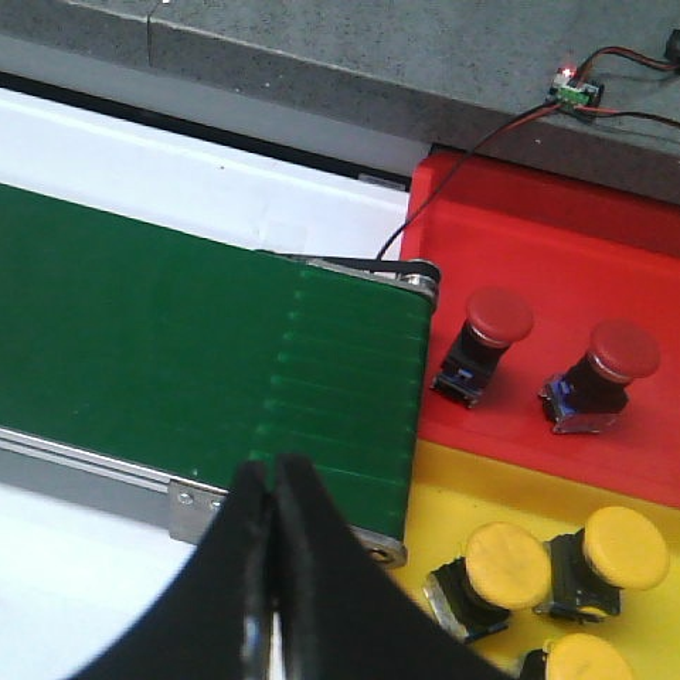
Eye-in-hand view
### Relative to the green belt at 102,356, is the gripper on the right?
Yes

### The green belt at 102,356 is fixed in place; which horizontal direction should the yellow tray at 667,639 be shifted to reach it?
Left

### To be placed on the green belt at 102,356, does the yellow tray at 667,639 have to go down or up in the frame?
Up

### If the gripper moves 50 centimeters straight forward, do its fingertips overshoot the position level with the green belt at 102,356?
Yes

